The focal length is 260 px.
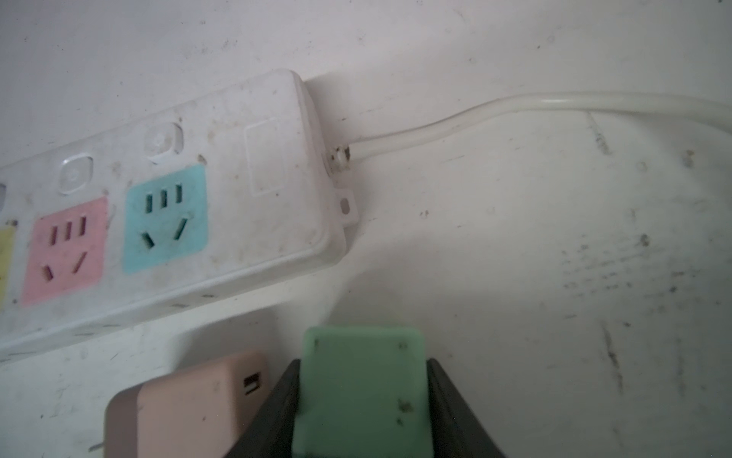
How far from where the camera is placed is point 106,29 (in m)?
0.183

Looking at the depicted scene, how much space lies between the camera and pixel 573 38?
0.423 feet

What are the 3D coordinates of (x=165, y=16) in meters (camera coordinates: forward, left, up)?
(0.177, 0.138, 0.135)

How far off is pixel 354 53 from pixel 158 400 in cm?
16.9

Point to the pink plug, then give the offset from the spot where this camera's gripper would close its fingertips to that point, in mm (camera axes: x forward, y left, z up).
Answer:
(190, 405), offset (-12, 55, -4)

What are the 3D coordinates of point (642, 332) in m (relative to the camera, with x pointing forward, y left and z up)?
(0.093, -0.101, -0.036)

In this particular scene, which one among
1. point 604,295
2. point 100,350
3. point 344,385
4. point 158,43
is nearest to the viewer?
point 344,385

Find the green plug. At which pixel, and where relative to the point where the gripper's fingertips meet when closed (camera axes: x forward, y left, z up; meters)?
[362,388], offset (-0.018, 0.000, 0.005)

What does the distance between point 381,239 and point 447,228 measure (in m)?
0.029

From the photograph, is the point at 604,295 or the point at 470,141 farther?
the point at 470,141

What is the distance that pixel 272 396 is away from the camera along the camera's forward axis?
2.94 inches

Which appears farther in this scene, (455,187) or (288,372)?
(455,187)

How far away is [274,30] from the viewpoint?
160 mm

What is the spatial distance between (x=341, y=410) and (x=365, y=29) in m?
0.174

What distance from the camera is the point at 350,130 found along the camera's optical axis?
13.3cm

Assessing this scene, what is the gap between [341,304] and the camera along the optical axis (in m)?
0.110

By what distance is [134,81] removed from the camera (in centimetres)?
16.5

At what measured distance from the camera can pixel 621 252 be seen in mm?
101

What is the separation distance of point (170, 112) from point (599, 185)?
0.186 m

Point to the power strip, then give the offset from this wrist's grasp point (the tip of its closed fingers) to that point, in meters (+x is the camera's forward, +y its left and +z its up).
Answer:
(254, 221), offset (-0.002, 0.039, 0.051)
